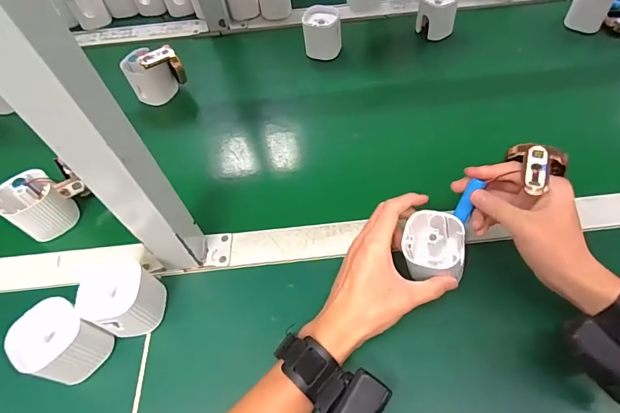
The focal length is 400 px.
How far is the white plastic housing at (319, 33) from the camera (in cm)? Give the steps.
Edge pixels: (321, 5), (321, 61)
Physical size: about 8.9 cm
Size in pixels = 61 - 5 = 56 px
Depth = focal length * physical size / size in pixels = 400 * 8.9 / 56 = 63.6 cm
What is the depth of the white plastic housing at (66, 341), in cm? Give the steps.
Edge pixels: (19, 317), (93, 373)
Physical size: about 8.4 cm
Size in pixels = sqrt((93 - 19)^2 + (373 - 317)^2) = 93 px
Depth = focal length * physical size / size in pixels = 400 * 8.4 / 93 = 36.1 cm
